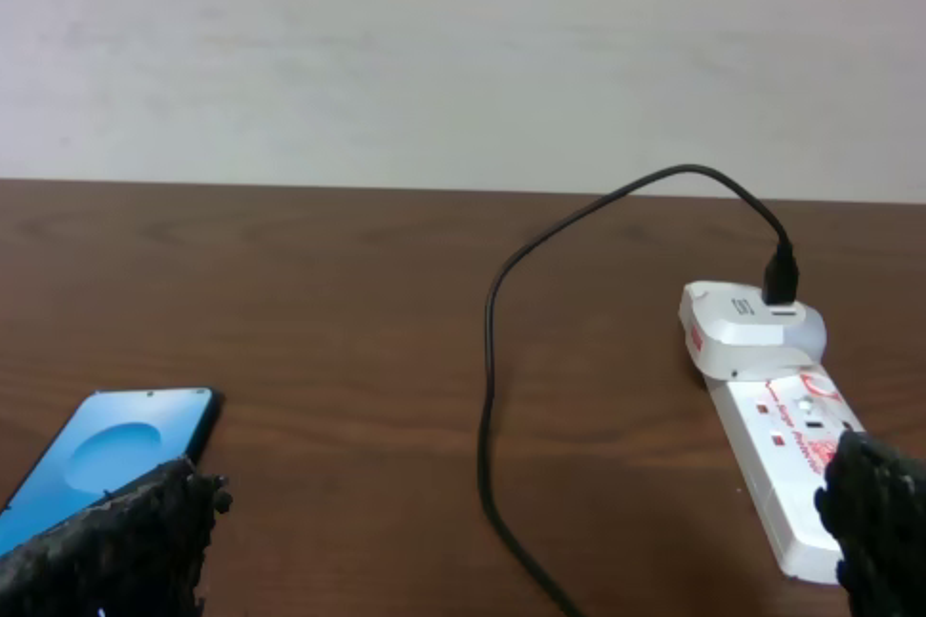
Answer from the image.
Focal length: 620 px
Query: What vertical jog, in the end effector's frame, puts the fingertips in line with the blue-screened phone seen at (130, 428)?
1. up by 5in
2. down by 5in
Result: 2
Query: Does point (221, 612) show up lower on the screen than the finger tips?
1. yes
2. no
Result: 1
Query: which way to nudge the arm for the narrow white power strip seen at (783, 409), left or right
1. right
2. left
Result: 1
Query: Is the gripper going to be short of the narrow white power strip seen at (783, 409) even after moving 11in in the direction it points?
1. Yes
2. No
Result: 2
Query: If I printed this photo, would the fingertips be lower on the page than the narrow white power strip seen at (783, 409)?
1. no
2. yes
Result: 2
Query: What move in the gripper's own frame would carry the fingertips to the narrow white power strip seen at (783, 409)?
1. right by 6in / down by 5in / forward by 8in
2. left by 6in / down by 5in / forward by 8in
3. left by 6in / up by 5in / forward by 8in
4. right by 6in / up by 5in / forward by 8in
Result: 1
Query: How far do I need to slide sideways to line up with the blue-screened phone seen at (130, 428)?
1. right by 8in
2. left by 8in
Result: 2
